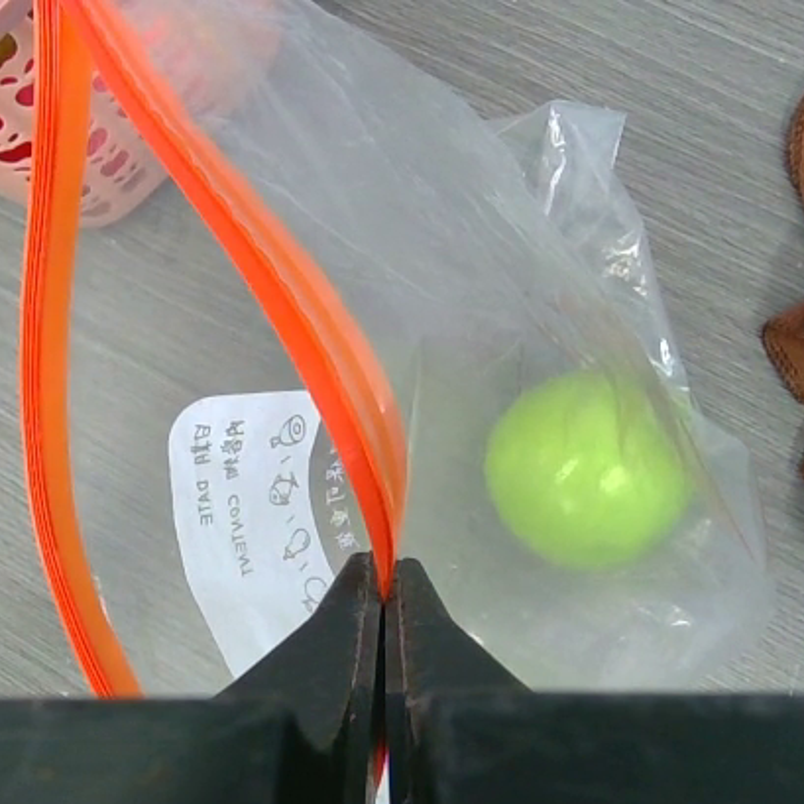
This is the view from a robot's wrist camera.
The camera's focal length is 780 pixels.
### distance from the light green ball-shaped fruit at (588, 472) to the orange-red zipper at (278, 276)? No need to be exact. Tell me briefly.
Looks like 23 centimetres.

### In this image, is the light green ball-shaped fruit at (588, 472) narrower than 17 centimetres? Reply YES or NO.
YES.

